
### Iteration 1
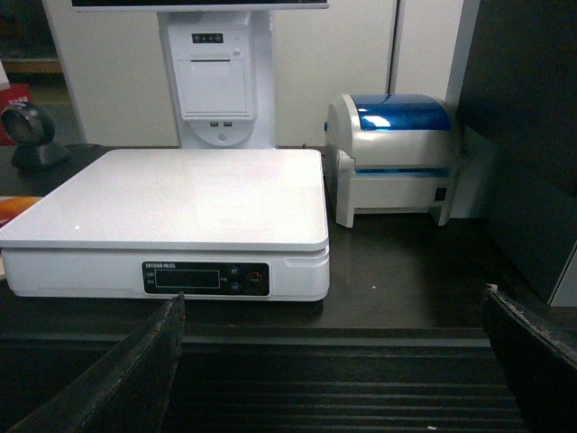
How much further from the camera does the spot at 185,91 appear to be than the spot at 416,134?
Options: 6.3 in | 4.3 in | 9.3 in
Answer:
4.3 in
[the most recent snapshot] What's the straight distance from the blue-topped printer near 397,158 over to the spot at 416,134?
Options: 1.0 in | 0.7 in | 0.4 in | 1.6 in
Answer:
1.6 in

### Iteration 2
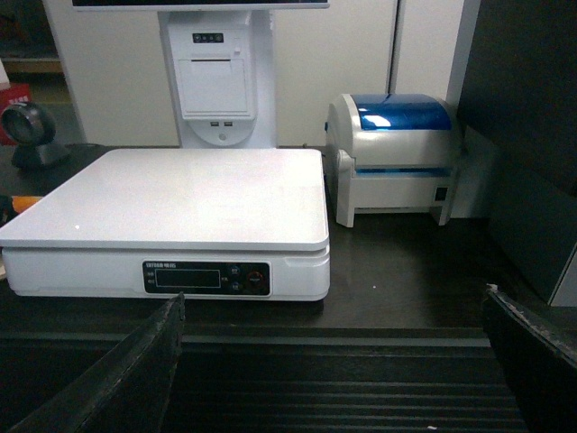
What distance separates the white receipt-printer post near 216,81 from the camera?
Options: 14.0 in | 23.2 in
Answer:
23.2 in
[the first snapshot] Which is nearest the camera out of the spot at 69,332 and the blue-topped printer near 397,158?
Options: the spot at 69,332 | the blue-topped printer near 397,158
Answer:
the spot at 69,332
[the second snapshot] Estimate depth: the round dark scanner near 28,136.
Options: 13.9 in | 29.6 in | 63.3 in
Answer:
29.6 in
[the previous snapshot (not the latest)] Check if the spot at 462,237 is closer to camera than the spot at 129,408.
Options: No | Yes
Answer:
No
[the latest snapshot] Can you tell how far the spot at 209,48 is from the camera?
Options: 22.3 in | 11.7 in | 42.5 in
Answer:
22.3 in
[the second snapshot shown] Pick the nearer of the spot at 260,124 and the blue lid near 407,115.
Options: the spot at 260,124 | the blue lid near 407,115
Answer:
the blue lid near 407,115
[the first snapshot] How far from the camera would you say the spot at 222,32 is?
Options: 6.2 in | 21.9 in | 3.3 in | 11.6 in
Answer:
21.9 in
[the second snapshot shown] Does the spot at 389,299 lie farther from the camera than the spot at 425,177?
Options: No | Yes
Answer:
No
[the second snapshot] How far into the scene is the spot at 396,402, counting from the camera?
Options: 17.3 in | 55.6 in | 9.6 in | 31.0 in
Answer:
17.3 in
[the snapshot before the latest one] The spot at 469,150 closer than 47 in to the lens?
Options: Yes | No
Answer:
Yes
